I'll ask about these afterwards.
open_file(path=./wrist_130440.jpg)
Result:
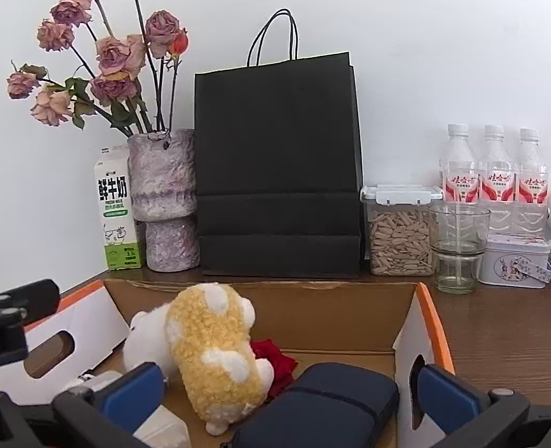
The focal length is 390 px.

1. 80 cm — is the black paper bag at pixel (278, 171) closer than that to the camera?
Yes
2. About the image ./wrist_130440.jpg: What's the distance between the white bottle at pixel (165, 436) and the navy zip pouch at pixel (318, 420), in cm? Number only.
8.9
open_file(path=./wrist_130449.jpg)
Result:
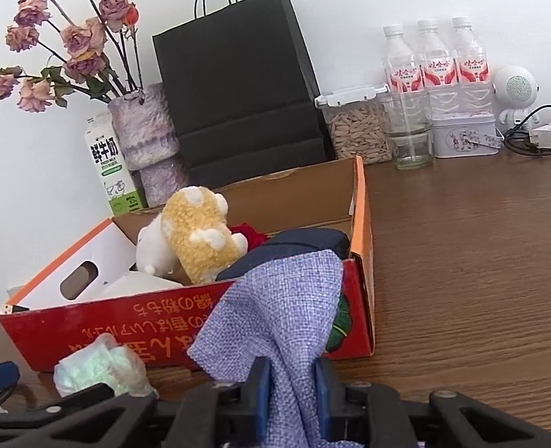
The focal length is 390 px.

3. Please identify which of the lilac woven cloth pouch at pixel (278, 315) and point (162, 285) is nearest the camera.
lilac woven cloth pouch at pixel (278, 315)
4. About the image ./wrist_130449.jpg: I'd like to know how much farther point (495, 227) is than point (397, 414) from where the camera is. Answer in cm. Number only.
25.4
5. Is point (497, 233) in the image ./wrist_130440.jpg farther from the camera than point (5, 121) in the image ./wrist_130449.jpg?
No
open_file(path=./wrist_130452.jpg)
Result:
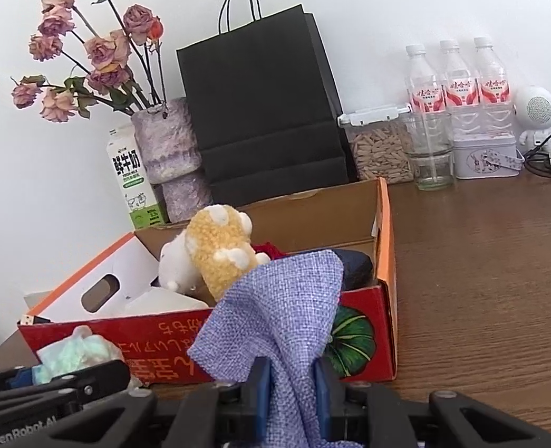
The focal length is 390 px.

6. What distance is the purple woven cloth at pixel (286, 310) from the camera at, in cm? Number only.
14.8
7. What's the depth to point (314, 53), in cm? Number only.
57.6
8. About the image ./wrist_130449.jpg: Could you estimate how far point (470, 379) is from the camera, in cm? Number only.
18.4
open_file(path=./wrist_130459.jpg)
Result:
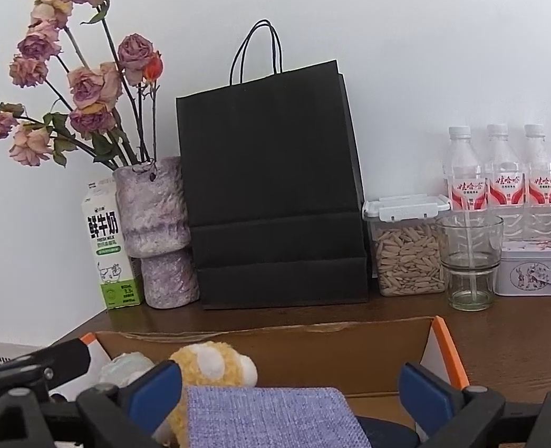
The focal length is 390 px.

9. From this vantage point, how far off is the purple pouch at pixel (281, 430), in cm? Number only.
19.2
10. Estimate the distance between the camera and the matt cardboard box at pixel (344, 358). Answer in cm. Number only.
29.9
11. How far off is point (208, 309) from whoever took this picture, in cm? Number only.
58.8
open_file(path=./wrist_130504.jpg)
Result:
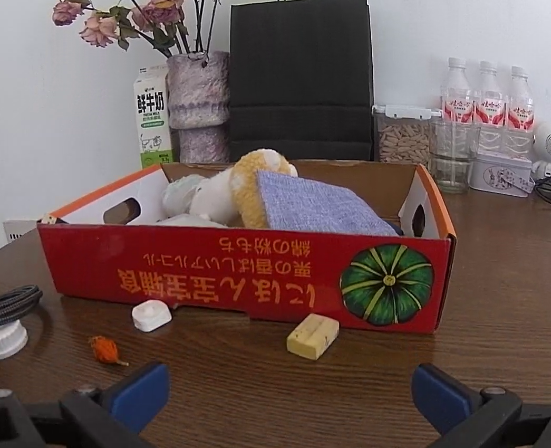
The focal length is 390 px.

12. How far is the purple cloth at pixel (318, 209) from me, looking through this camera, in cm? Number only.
31.7
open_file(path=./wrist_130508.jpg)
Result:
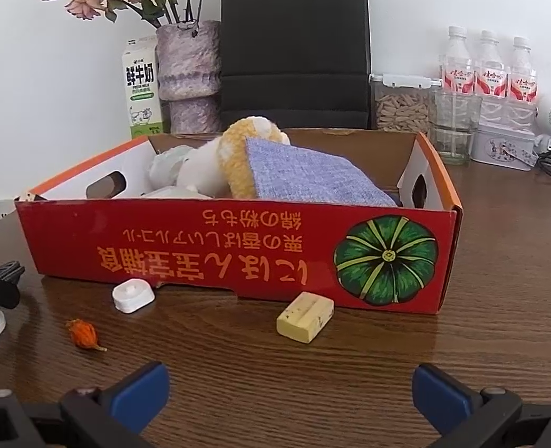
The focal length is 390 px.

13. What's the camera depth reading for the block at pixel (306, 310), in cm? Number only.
22.2
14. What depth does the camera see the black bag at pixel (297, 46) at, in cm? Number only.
60.3
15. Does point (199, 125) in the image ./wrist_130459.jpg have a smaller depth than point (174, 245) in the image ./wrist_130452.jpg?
No
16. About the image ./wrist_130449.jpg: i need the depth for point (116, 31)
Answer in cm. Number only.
58.0
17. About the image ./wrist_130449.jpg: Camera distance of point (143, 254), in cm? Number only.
39.1
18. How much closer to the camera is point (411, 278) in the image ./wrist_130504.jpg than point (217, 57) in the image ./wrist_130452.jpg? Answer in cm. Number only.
41.0
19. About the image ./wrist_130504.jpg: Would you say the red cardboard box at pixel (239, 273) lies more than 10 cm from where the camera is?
Yes
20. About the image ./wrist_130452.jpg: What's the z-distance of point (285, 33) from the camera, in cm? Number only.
58.2
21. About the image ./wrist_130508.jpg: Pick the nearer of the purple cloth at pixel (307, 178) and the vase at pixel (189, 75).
purple cloth
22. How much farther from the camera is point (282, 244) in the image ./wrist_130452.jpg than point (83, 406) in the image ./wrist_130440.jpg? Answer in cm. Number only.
38.2
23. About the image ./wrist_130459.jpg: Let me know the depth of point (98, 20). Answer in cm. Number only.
40.6
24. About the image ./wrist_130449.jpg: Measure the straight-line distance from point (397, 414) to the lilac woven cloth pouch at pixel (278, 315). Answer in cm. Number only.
7.7
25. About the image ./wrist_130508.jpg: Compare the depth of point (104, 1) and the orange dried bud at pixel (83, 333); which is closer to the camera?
orange dried bud at pixel (83, 333)
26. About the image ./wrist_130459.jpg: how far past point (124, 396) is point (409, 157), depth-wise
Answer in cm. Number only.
48.0
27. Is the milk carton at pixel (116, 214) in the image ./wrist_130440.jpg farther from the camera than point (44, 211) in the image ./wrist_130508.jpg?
Yes
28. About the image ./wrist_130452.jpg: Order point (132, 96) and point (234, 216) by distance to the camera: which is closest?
point (234, 216)
